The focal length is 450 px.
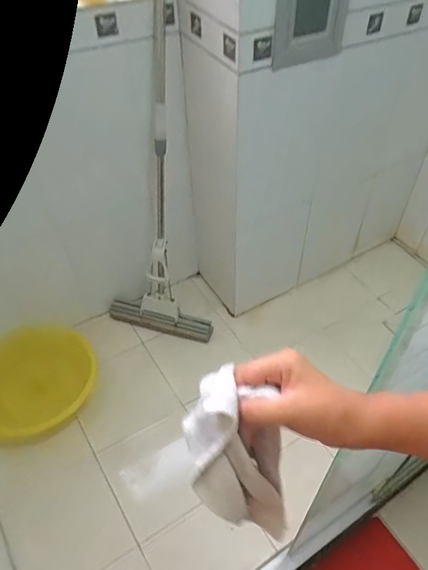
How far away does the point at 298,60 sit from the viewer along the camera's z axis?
1.16m

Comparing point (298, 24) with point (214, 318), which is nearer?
point (298, 24)

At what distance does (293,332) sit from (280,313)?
9.2 centimetres

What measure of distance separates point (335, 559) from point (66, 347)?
1.05m

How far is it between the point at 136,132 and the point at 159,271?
1.432 ft

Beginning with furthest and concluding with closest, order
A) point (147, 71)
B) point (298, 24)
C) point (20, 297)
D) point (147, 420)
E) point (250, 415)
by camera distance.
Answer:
1. point (20, 297)
2. point (147, 420)
3. point (147, 71)
4. point (298, 24)
5. point (250, 415)

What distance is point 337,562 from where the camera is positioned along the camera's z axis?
114.2cm

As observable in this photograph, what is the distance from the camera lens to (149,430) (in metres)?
1.41

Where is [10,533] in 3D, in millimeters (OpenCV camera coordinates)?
(-527, 651, 1178)

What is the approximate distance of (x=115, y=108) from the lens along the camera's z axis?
1352mm

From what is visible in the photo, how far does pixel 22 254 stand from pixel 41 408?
0.51 m

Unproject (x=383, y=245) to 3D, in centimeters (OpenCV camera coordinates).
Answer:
(77.7, -17.6, 199.6)

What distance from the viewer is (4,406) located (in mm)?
1354

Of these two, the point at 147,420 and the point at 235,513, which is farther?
the point at 147,420

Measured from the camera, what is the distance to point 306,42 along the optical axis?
3.677ft

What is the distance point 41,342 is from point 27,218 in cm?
39.4

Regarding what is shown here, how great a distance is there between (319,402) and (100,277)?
138.9 centimetres

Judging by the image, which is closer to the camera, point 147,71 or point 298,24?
point 298,24

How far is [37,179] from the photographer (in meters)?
1.48

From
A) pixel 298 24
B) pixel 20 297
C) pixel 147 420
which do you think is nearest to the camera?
pixel 298 24

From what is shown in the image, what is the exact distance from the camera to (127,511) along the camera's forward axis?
4.015ft

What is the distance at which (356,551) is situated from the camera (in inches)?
45.04

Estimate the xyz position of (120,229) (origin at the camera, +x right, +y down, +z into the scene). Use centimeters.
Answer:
(-30.1, -17.8, 153.4)
